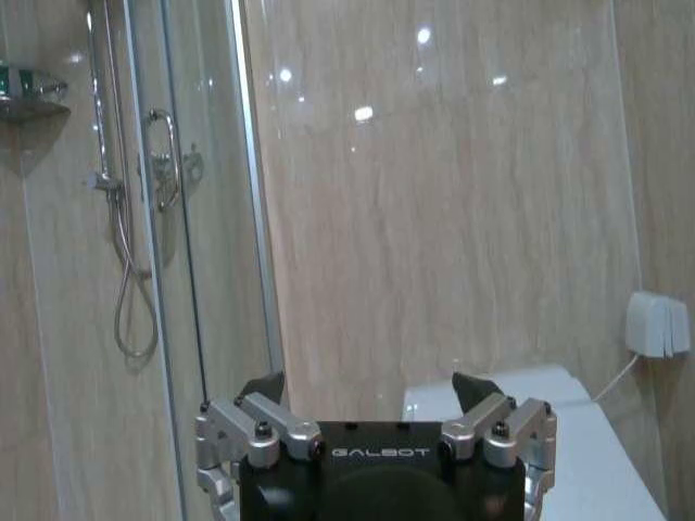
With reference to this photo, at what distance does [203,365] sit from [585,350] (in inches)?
37.72

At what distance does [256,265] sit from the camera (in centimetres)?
103.4

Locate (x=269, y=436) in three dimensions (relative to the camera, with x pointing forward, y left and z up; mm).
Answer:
(128, 30, -47)

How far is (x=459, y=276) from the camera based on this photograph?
3.283 ft

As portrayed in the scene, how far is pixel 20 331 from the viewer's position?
1.131 m

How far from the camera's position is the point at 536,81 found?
3.190 ft

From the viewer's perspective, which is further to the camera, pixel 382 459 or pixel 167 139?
pixel 167 139

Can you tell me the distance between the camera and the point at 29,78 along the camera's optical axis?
1129 mm

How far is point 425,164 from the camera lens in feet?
3.346

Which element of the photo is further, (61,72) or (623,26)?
(61,72)

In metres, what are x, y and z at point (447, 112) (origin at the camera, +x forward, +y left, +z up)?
(1.011, -0.275, 0.325)

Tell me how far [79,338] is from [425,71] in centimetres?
125.7

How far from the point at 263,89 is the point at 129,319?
695mm

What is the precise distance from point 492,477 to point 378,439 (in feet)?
0.133

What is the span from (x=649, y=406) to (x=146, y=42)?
4.419 ft

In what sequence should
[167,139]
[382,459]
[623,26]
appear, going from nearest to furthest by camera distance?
1. [382,459]
2. [167,139]
3. [623,26]

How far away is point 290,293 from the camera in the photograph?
3.518 feet

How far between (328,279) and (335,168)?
0.249m

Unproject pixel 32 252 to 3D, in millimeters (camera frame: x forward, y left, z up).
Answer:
(1180, 1076, 27)

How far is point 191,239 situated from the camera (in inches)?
28.47

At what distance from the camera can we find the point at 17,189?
1181mm

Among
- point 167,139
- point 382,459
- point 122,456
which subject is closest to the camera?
point 382,459

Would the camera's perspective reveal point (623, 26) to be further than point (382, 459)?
Yes
